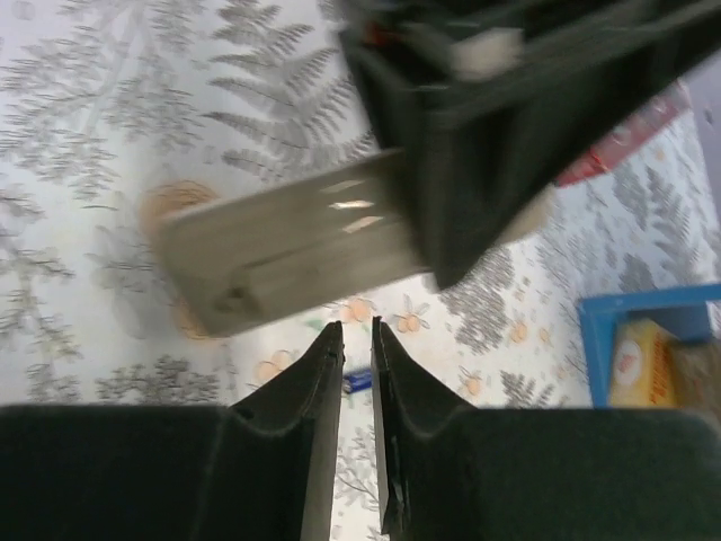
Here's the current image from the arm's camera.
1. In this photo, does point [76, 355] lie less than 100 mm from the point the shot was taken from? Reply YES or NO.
NO
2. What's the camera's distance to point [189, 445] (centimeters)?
About 3.3 cm from the camera.
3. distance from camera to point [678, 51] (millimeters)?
Roughly 101 mm from the viewpoint.
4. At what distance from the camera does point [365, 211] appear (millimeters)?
About 129 mm from the camera.
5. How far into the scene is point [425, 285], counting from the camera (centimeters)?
Roughly 27.0 cm.
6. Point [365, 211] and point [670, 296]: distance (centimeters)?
Estimated: 26.0 cm.
